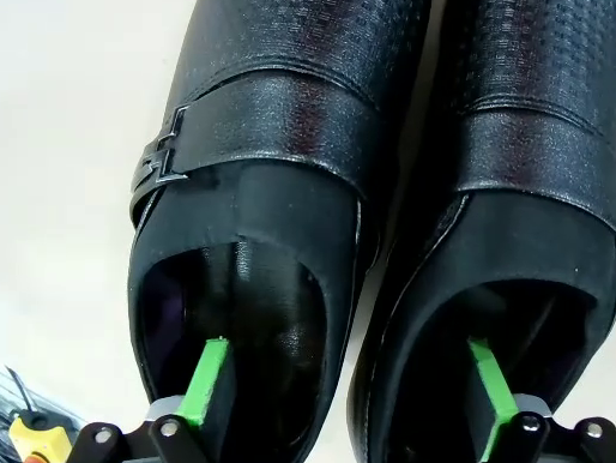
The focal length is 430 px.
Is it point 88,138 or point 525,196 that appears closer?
point 525,196

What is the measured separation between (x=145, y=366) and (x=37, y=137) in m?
0.150

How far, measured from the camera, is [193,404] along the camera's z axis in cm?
10.9

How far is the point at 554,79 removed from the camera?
9.8 cm

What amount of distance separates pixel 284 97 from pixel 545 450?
11.2 centimetres

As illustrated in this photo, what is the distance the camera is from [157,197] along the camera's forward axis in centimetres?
11.1

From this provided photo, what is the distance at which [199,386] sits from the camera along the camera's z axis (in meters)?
0.116

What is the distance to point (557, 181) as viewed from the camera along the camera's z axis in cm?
9.0

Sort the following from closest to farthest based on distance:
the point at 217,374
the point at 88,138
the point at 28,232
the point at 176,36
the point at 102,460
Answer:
the point at 102,460 < the point at 217,374 < the point at 176,36 < the point at 88,138 < the point at 28,232

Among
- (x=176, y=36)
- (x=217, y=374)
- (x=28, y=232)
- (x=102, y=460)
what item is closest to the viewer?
(x=102, y=460)

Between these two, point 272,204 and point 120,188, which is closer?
point 272,204

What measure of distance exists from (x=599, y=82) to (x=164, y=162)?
0.399 ft

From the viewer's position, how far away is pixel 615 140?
0.098m

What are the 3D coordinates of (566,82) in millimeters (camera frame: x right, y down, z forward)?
(68, -40, 97)

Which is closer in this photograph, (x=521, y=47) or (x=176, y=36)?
(x=521, y=47)

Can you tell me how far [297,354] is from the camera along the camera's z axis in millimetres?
131

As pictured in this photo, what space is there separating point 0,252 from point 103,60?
0.472 feet

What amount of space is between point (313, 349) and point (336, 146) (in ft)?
0.207

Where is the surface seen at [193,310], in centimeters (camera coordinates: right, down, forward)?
(-3.7, 2.5, 13.5)

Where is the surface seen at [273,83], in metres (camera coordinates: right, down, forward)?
(-0.009, -0.036, 0.103)

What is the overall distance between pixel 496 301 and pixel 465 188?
0.047m

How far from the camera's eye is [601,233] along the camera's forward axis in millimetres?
88

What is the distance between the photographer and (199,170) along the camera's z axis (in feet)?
0.338
